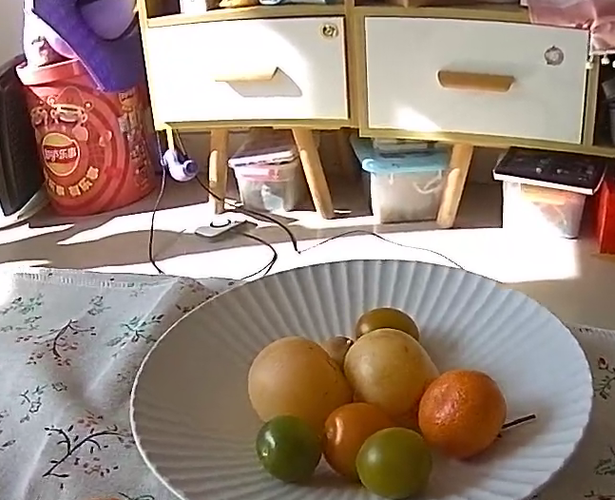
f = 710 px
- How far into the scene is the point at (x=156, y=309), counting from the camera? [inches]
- 16.6 inches
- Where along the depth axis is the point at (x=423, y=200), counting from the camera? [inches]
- 49.9 inches
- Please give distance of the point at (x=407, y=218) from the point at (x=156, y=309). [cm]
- 91.6 centimeters
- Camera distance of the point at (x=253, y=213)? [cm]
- 135.7 centimeters
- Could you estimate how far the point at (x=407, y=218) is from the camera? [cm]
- 129.1 centimeters
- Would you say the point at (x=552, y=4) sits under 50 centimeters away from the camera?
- No
